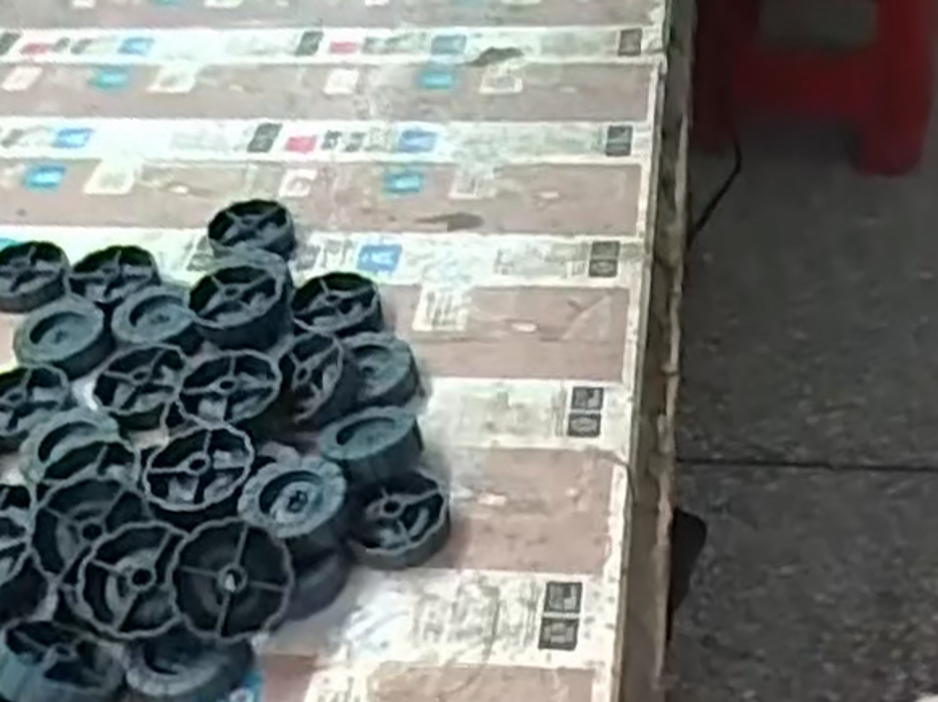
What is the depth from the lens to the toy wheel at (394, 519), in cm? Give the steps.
Opposite edges: (349, 529), (451, 528)
Real span across the line of sight ≈ 3.7 cm
Span in pixels = √((451 − 349)² + (529 − 528)²) = 102 px
Focal length ≈ 1160 px
Depth = focal length × real span / span in pixels = 1160 × 3.7 / 102 = 42.1 cm
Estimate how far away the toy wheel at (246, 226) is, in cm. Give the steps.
Opposite edges: (206, 228), (296, 235)
Real span across the line of sight ≈ 4.2 cm
Span in pixels = √((296 − 206)² + (235 − 228)²) = 90 px
Depth = focal length × real span / span in pixels = 1160 × 4.2 / 90 = 54.1 cm
